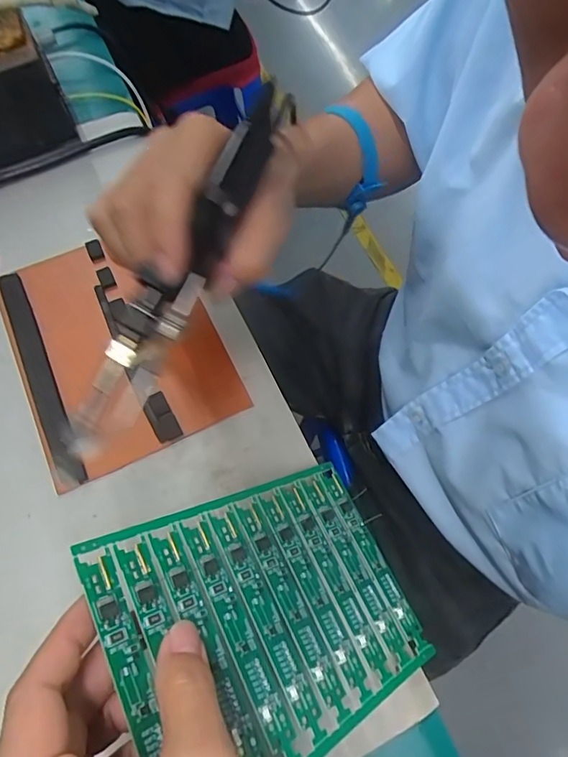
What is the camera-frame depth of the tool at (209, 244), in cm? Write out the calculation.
Edges: (276, 83), (75, 460)
Real size parallel to the image plane ≈ 20.4 cm
Size in pixels = sqrt((276 - 75)^2 + (460 - 83)^2) = 427 px
Focal length ≈ 500 px
Distance = focal length * real size / size in pixels = 500 * 20.4 / 427 = 23.9 cm
